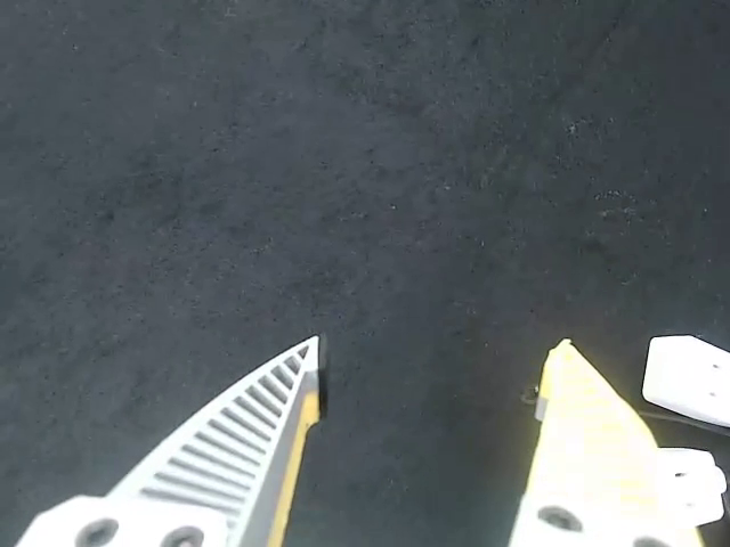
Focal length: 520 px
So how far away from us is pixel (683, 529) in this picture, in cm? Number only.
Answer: 7.1
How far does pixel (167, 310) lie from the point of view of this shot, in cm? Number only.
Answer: 23.2
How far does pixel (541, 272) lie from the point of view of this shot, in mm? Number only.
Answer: 245
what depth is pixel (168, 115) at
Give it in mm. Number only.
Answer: 250
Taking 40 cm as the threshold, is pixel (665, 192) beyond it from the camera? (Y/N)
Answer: N
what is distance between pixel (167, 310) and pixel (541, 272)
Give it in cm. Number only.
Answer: 17.3
